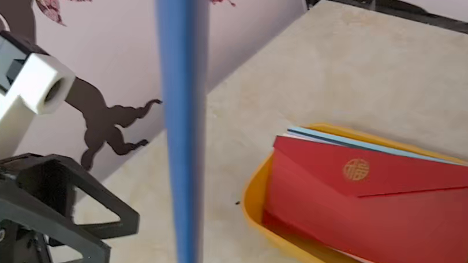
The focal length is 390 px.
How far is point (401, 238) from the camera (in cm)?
38.8
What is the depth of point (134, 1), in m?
0.690
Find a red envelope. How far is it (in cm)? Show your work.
Position in the image: (390, 209)
Endpoints: (363, 258), (380, 152)
Size in the image = √((380 − 363)² + (258 − 152)²) = 107 px
True size ≈ 10.8 cm
Distance = focal length × true size / size in the image = 390 × 10.8 / 107 = 39.4 cm
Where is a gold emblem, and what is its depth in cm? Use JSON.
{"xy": [355, 170], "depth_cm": 42.0}
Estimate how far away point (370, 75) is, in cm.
60.7
